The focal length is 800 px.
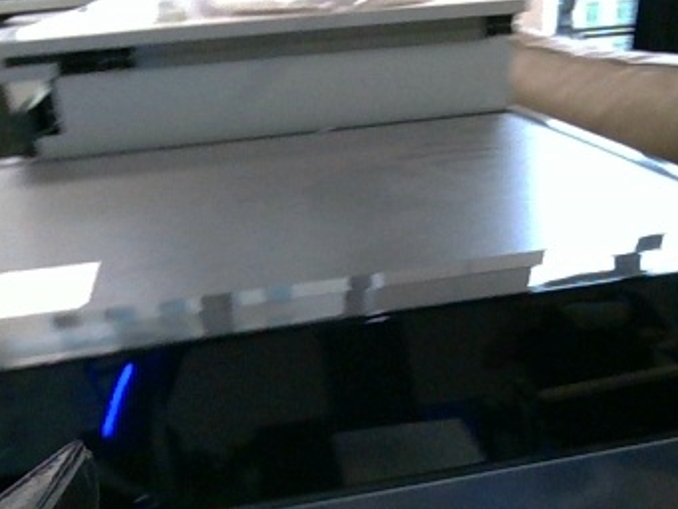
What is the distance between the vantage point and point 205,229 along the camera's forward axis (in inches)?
21.23

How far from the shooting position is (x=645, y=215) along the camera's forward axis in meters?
0.505

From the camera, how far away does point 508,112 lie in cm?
88.8

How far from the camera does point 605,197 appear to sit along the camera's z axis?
556 millimetres

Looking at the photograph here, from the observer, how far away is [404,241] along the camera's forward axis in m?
0.488

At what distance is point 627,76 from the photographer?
945 millimetres

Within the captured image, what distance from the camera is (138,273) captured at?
1.464 feet

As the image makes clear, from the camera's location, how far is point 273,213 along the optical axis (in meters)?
0.573
